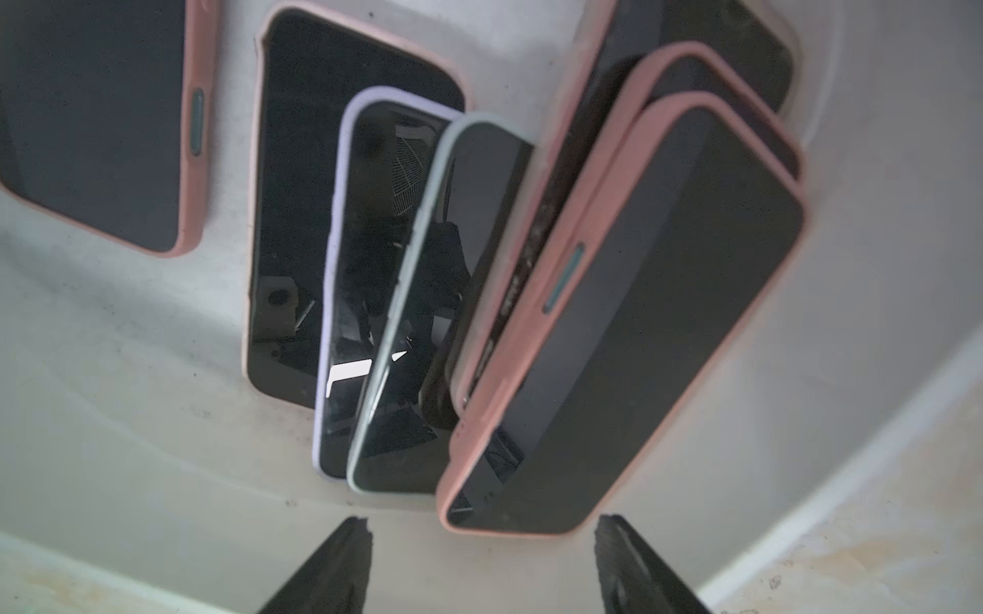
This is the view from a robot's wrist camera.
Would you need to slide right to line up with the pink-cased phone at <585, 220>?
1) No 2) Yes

2) Yes

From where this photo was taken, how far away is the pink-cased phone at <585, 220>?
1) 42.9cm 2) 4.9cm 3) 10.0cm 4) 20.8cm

3) 10.0cm

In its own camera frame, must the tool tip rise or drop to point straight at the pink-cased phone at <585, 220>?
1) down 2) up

2) up

